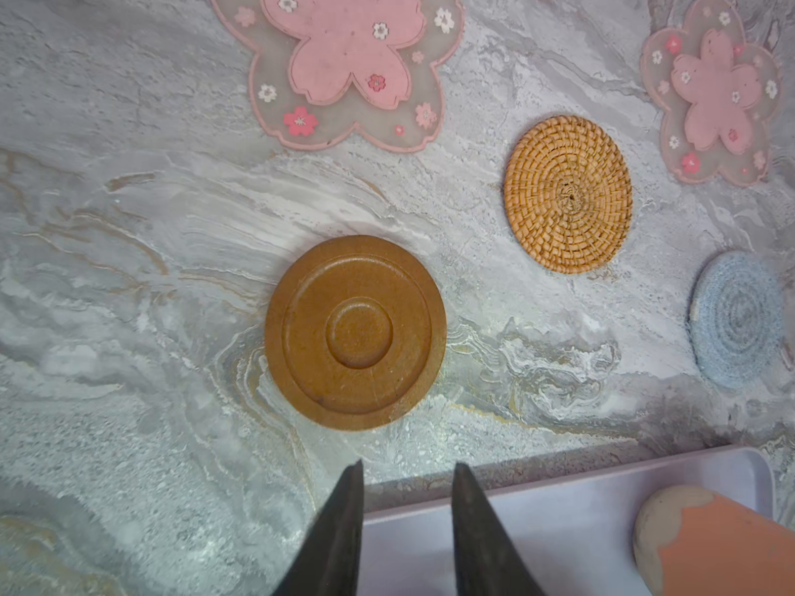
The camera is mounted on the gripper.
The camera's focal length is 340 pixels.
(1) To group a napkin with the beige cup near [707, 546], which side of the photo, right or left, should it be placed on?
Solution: Right.
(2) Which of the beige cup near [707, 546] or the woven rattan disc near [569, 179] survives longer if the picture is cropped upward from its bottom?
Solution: The woven rattan disc.
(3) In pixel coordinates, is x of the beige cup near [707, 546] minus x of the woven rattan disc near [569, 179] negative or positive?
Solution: Positive.
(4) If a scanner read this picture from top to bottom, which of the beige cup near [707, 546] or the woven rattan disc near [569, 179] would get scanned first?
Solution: The woven rattan disc.
